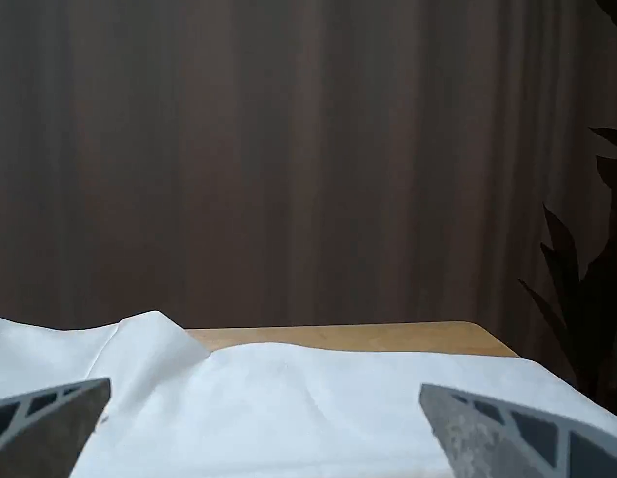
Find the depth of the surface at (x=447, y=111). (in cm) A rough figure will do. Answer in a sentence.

Along the camera's viewing axis, the surface at (x=447, y=111) is 105 cm out.

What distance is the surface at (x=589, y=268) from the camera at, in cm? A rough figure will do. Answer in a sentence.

The camera sees the surface at (x=589, y=268) at a depth of 94 cm.

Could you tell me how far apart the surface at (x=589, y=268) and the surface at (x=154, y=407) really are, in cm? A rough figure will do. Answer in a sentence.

The surface at (x=589, y=268) and the surface at (x=154, y=407) are 92 cm apart.

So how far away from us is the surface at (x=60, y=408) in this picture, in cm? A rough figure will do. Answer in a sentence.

Relative to the camera, the surface at (x=60, y=408) sits at a depth of 9 cm.

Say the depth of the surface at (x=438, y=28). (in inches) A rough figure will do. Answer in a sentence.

The surface at (x=438, y=28) lies at roughly 40 in from the camera.

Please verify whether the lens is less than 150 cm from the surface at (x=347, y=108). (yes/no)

Yes

